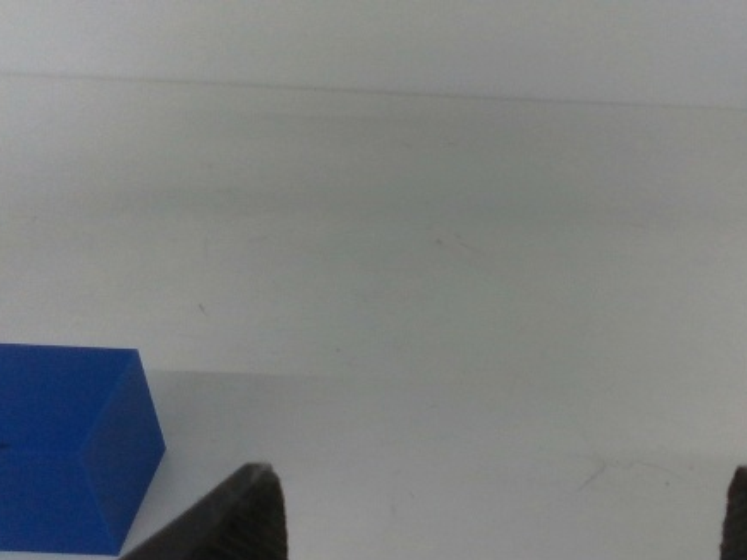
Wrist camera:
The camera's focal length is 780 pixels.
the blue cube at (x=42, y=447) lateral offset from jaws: Left by 138 mm
